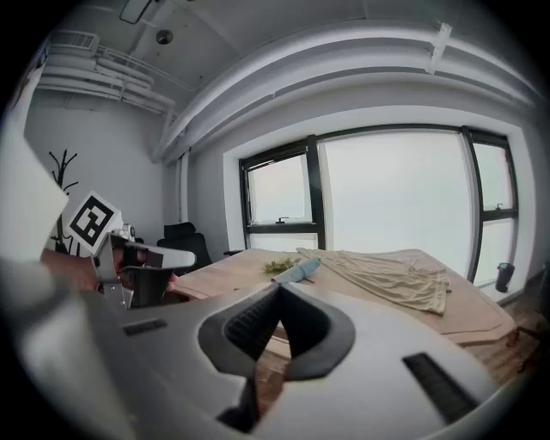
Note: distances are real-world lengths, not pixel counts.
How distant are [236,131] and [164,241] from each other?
4.427 feet

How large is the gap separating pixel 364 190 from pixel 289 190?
751 millimetres

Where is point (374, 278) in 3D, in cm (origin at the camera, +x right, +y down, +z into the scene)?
(40.7, 25.5, 44.5)

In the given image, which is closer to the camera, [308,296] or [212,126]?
[308,296]

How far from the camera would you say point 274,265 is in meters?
0.677

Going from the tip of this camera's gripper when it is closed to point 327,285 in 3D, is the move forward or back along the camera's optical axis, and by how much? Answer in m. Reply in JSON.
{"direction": "forward", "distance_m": 0.372}

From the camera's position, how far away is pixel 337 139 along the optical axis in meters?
1.105

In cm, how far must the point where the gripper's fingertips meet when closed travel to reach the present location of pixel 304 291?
3.3

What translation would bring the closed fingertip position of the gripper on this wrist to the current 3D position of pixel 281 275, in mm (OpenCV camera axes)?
(24, 194, 419)

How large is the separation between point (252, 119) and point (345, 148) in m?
0.968

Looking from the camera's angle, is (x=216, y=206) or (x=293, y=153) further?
(x=216, y=206)

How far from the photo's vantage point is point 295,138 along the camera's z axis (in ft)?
3.923

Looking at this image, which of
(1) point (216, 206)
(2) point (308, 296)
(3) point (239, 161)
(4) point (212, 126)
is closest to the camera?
(2) point (308, 296)

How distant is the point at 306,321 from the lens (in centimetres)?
7.0

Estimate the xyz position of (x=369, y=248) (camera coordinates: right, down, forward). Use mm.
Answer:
(850, 288, 1034)

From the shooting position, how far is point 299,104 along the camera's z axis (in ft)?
2.952

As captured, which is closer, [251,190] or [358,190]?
[358,190]

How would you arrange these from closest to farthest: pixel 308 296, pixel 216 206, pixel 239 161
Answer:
pixel 308 296
pixel 216 206
pixel 239 161

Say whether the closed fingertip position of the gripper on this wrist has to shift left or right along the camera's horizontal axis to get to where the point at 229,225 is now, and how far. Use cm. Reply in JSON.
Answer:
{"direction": "left", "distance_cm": 52.0}

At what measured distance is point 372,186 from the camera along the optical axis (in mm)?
1000

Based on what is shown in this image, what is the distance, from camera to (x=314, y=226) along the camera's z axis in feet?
3.964

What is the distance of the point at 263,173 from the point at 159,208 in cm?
162.0

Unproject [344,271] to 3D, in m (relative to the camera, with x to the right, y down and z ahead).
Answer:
(0.319, 0.257, 0.558)

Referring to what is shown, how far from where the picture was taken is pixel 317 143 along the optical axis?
1156mm

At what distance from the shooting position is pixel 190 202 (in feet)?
5.308

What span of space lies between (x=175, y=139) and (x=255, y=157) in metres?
1.088

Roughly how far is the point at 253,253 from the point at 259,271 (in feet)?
1.210
